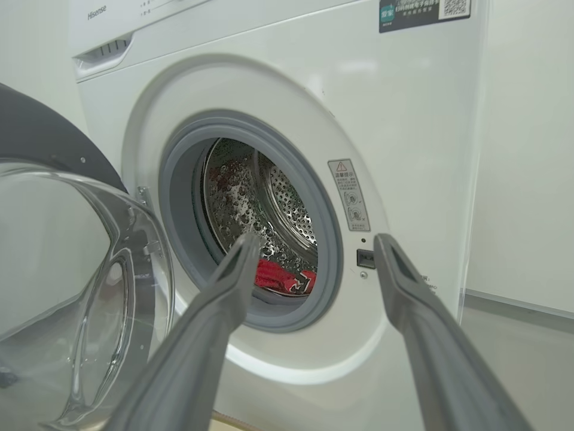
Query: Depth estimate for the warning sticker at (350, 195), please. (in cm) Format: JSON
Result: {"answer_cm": 29.2}
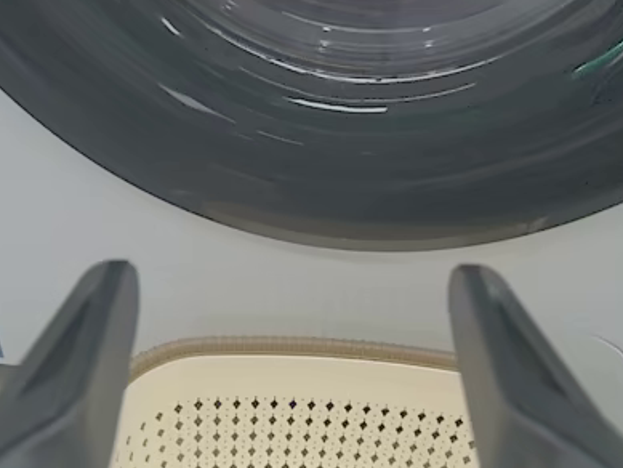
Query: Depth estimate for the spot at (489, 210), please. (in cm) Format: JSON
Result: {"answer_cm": 39.6}
